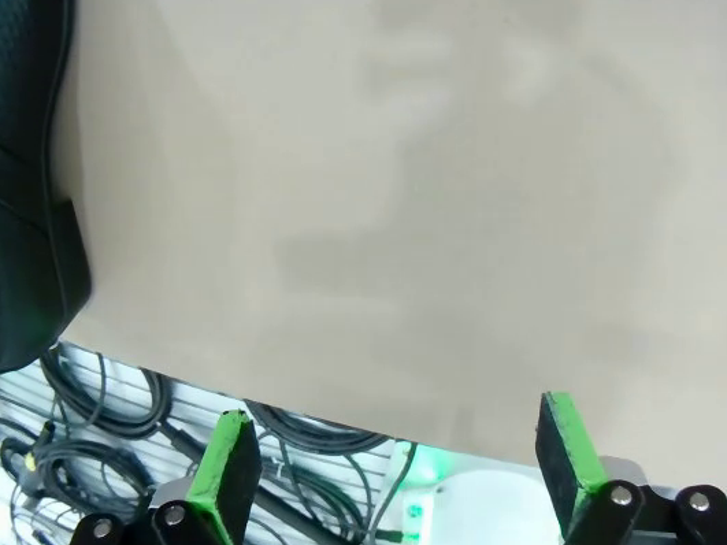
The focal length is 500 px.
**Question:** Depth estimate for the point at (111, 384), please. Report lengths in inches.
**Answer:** 20.4 in.

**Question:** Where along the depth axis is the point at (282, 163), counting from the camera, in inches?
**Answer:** 8.6 in.

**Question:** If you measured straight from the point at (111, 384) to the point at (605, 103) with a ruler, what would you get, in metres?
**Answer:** 0.556 m.

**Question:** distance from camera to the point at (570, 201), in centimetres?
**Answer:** 20.2 cm.

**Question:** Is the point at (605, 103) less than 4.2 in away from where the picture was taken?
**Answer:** No.

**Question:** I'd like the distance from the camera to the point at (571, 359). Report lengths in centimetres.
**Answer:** 23.7 cm.

